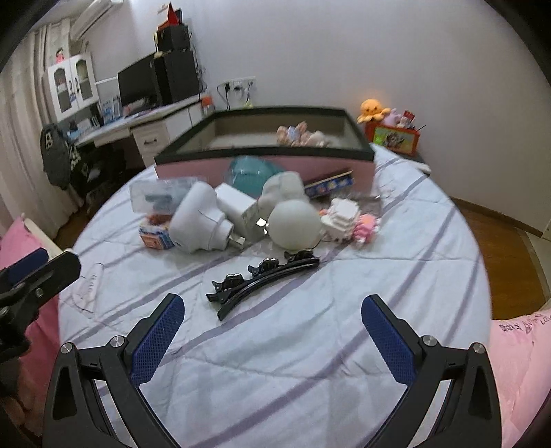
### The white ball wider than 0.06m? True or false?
false

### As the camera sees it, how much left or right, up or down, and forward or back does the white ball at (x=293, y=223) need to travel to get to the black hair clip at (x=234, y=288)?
0.046m left, 0.050m down and 0.017m back

